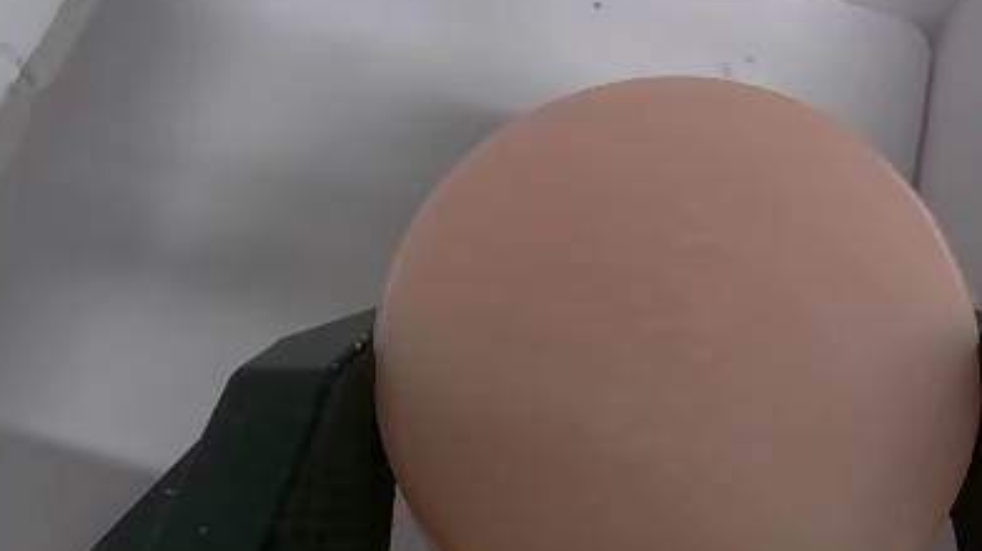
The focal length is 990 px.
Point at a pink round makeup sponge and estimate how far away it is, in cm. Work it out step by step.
Pixel: (680, 331)
Opposite edges: (412, 505), (941, 240)
Size in pixels = sqrt((941 - 412)**2 + (505 - 240)**2) = 592 px
Actual size ~ 5.4 cm
Distance = focal length * actual size / size in pixels = 990 * 5.4 / 592 = 9.0 cm
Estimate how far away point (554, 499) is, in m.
0.083
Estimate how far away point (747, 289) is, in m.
0.089
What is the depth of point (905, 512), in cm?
8.4
